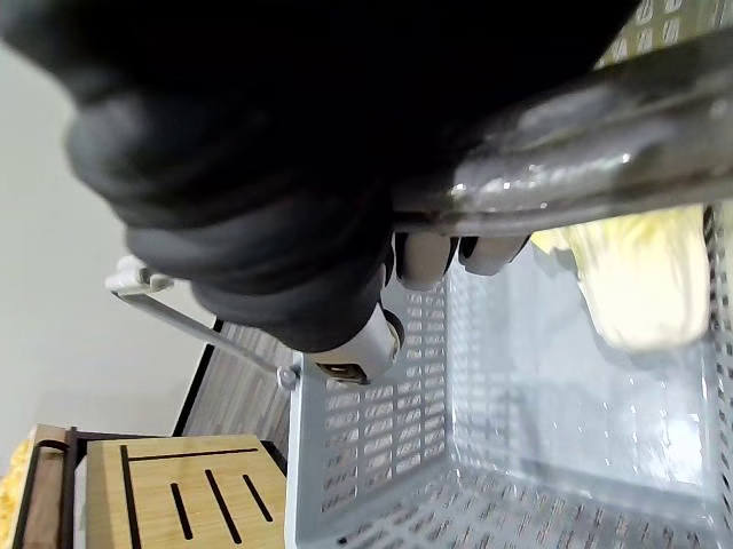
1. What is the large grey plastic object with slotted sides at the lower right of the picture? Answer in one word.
Basket
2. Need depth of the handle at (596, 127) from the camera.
5.1 cm.
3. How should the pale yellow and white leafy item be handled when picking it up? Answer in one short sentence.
Grip it gently around its firm white part so the leaves don't get crushed or torn.
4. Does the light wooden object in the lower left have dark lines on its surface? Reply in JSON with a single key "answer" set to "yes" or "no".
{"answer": "yes"}
